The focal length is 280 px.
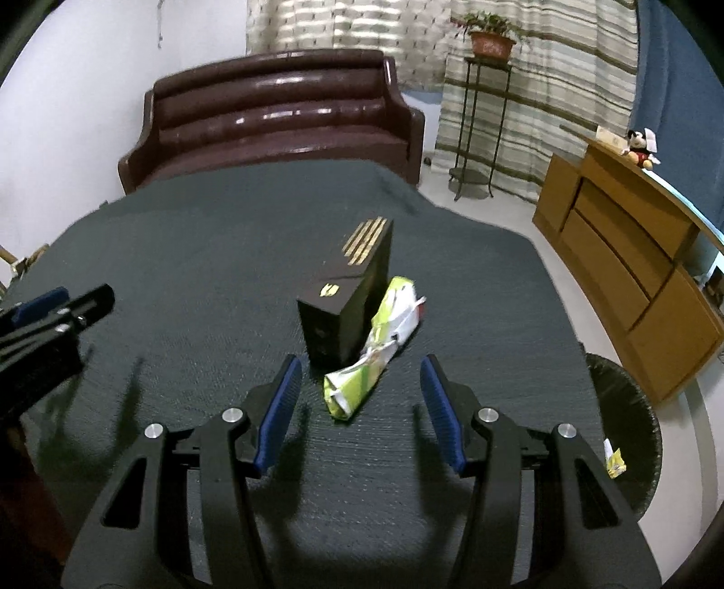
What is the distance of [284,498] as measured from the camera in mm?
101

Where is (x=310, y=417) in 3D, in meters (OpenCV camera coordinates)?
(-0.027, 0.064, 0.133)

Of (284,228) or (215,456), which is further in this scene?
(284,228)

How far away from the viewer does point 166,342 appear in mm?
160

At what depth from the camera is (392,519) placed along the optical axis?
0.095 meters

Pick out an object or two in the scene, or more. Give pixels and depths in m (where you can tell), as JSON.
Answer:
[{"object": "plant stand", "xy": [480, 118], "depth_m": 1.460}, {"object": "dark table", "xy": [190, 254], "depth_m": 0.233}, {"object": "black mesh bin", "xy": [627, 422]}, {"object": "wooden sideboard", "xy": [634, 254]}]

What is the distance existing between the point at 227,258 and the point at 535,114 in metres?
1.950

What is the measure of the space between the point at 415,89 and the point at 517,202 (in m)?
1.107

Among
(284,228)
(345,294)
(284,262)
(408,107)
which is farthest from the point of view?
(408,107)

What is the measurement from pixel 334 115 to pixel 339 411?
6.234 ft

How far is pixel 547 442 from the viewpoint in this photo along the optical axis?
0.206 feet

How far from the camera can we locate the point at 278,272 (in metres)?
0.213

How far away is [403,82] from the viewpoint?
63.16 inches

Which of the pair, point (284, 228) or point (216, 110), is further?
point (216, 110)

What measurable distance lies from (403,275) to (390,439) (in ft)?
0.408

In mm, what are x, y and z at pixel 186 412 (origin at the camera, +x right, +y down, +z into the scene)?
(-100, 68, 126)

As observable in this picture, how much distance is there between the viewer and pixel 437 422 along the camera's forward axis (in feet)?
0.286

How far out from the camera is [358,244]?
15.3 cm
